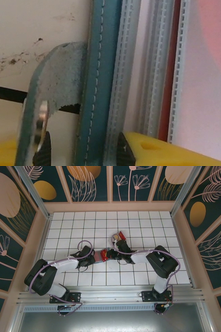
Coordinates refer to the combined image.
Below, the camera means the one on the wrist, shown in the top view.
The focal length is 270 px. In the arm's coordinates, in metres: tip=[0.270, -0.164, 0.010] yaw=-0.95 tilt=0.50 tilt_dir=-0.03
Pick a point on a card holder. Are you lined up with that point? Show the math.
Card holder: pixel (95, 16)
Where the gripper would land: (84, 144)
Error right in the picture ≈ 0.003 m
Error up in the picture ≈ 0.044 m
Picture right, in the arm's axes = (cos(yaw), sin(yaw)) = (cos(-0.95), sin(-0.95)) = (0.582, -0.813)
Picture up, in the arm's axes = (-sin(yaw), cos(yaw)) = (0.813, 0.582)
Move = error right × picture right + error up × picture up = 0.003 × (0.582, -0.813) + 0.044 × (0.813, 0.582) = (0.038, 0.023) m
New position = tip + move = (0.270, -0.164) + (0.038, 0.023) = (0.308, -0.141) m
Distance to move = √(0.038² + 0.023²) = 0.044 m
Lined up (within 0.02 m)? 0.044 ≥ 0.02, so no
